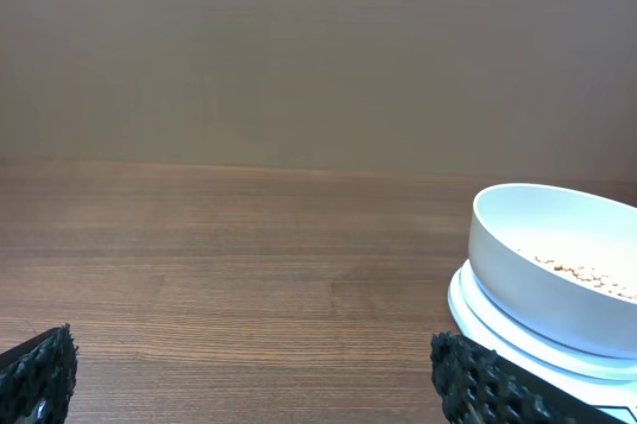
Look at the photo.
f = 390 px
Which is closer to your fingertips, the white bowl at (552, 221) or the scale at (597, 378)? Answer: The scale.
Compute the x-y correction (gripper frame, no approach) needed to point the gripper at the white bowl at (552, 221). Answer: 26.9 cm right, then 9.0 cm down.
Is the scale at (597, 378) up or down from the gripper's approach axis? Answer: Down.
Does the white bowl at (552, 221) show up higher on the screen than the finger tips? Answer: Yes.
